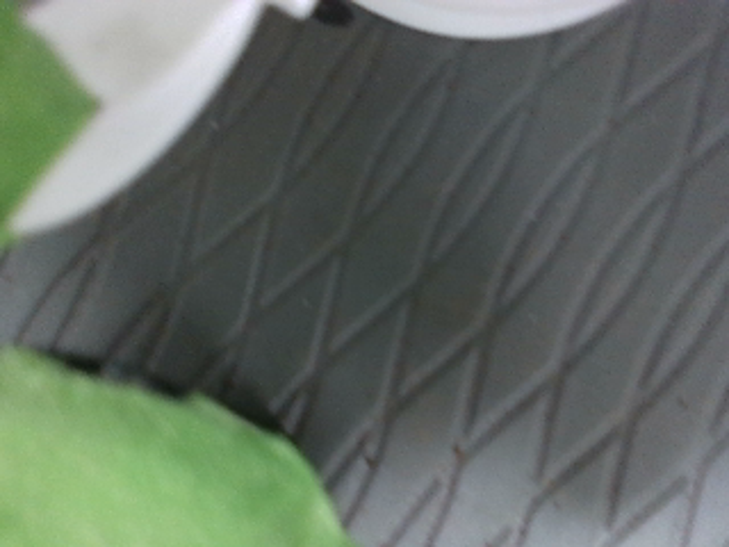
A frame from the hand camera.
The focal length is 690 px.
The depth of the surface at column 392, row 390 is 3.4 in.
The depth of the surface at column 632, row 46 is 3.3 in.
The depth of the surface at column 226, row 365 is 3.4 in.
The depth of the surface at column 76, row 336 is 3.4 in.
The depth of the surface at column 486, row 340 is 3.4 in.
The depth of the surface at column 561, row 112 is 3.4 in.
